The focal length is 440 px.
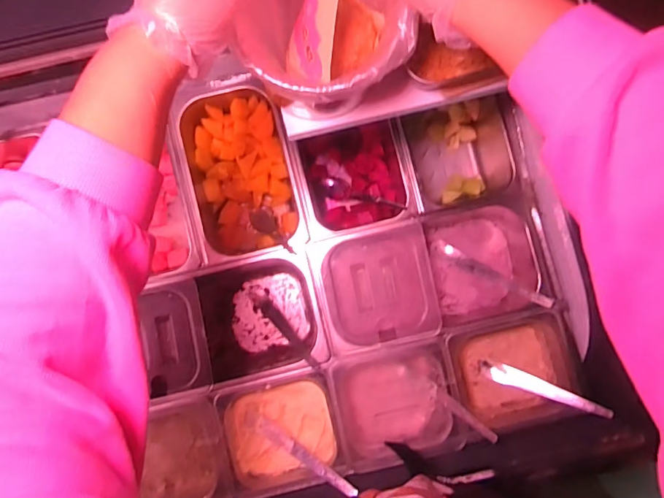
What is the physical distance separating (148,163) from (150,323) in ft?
1.330

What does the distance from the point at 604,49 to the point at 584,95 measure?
0.080 ft

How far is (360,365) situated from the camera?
635mm

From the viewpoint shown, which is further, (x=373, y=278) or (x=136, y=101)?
(x=373, y=278)

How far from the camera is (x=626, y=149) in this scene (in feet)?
0.784

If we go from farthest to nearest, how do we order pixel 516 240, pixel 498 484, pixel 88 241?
pixel 516 240 → pixel 498 484 → pixel 88 241

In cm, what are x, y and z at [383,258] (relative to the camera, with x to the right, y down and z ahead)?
(7.7, 1.5, 65.3)

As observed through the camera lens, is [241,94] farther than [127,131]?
Yes

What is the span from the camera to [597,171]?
25.0 centimetres

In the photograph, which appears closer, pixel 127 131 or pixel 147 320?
pixel 127 131

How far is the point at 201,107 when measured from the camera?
681mm

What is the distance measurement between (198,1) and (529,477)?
0.685 meters

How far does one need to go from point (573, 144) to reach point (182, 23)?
0.257 metres

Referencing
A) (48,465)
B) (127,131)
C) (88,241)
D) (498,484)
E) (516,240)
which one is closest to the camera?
(48,465)

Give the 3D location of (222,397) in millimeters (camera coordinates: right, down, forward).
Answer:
(-157, 213, 628)

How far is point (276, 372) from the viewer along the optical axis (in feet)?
2.079

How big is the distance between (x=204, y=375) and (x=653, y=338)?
1.779ft

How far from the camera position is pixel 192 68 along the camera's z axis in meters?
0.310

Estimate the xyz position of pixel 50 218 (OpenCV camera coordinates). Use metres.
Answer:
(-0.158, -0.017, 0.246)

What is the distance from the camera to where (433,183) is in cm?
74.5

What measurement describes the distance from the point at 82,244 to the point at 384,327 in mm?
468

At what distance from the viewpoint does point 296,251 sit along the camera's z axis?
649mm

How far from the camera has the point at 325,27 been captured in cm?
37.1
